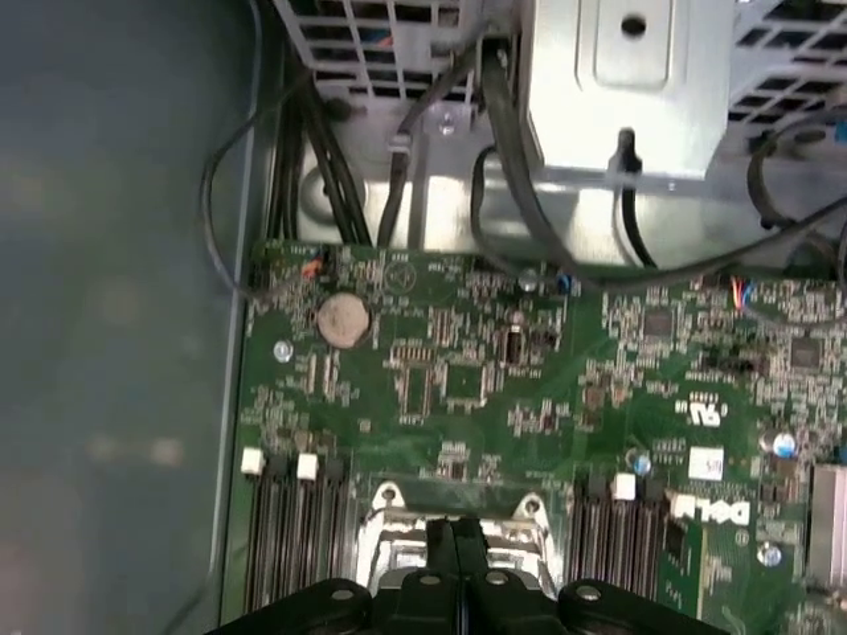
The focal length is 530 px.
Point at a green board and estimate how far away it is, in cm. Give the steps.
Pixel: (478, 390)
Edge pixels: (244, 347), (808, 474)
Size in the image = sqrt((808 - 244)**2 + (474 - 347)**2) = 578 px
Actual size ~ 22.6 cm
Distance = focal length * actual size / size in the image = 530 * 22.6 / 578 = 20.7 cm
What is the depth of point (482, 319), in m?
0.207
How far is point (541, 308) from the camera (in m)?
0.206
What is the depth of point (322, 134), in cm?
21.7
